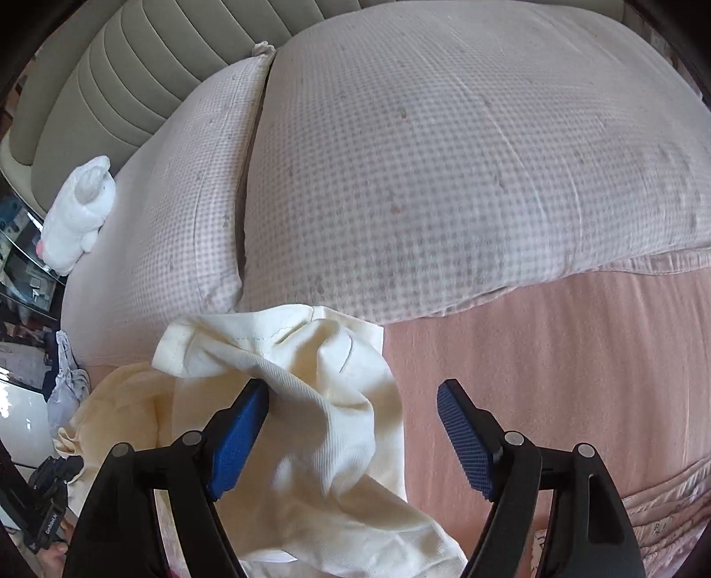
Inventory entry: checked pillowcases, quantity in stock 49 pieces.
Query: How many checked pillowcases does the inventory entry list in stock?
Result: The entry lists 49 pieces in stock.
Query: What distance is the cream garment at [311, 356] from the camera at?
Result: It's roughly 0.13 m from the lens.
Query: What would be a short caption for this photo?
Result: Robot gripper above a bed with laundry
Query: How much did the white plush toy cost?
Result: I can't tell its price from the photo.
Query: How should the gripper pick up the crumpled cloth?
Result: Pinch a raised fold and lift gently
Query: Which of the point at [583, 225] or the point at [167, 109] is the shorter distance from the camera?
Result: The point at [583, 225] sits closer.
Query: how much behind the point at [459, 281] is the point at [268, 117]
Result: That's about 0.07 m.
Query: Measure the cream garment at [311, 356] to the point at [167, 109], straight line.
Result: Somewhere around 0.51 m.
